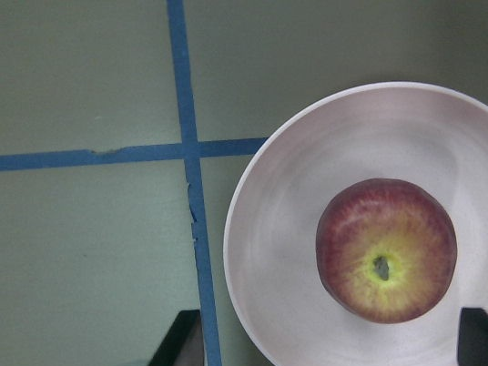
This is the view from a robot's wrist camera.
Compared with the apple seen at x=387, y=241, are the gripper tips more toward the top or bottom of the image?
bottom
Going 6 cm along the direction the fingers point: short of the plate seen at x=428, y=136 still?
yes
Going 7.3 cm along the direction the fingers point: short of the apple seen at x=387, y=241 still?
no
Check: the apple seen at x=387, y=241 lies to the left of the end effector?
no
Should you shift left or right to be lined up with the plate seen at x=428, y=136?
right
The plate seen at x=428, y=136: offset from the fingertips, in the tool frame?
6.3 cm to the right, 6.6 cm up, 11.0 cm forward
